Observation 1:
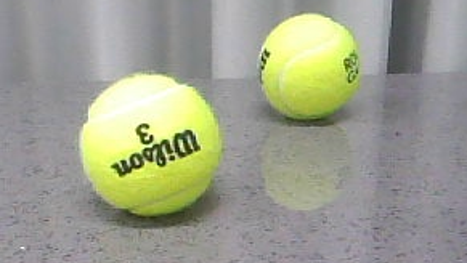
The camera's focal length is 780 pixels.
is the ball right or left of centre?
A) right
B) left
B
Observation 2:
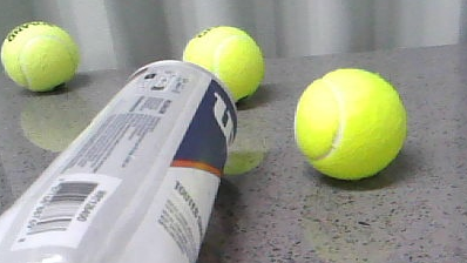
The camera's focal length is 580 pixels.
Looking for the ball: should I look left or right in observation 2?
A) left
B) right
B
